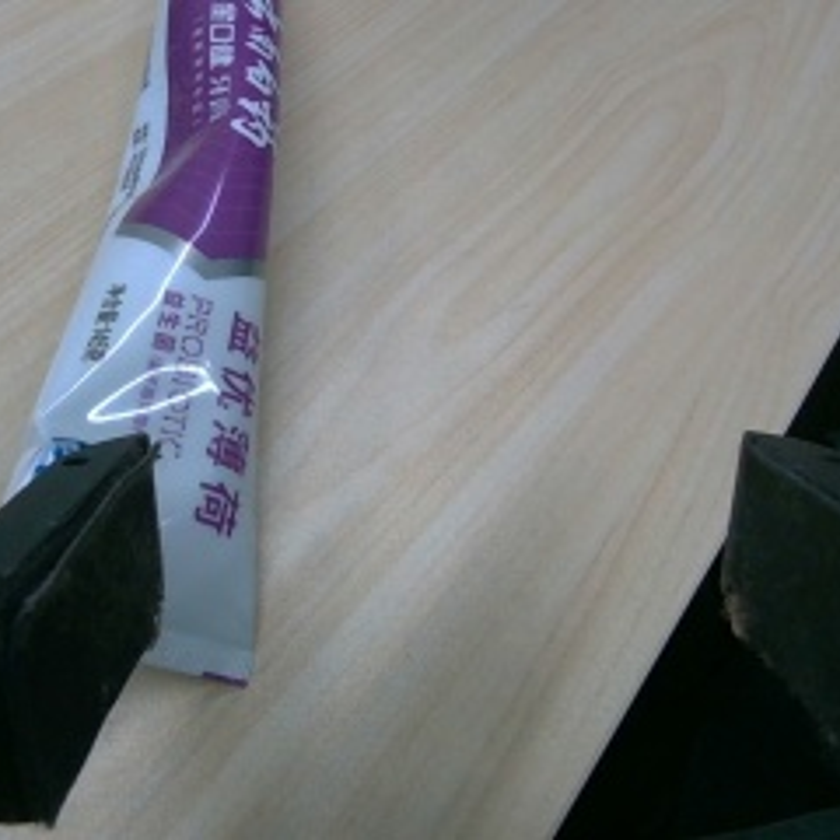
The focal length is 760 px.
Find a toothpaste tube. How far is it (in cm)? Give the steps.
Pixel: (155, 369)
Edges: (64, 333), (259, 341)
Size in the image = √((259 − 64)² + (341 − 333)²) = 195 px
True size ≈ 3.2 cm
Depth = focal length × true size ÷ size in the image = 760 × 3.2 ÷ 195 = 12.5 cm
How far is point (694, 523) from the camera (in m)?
0.141
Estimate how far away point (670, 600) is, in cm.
13.3
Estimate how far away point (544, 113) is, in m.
0.198
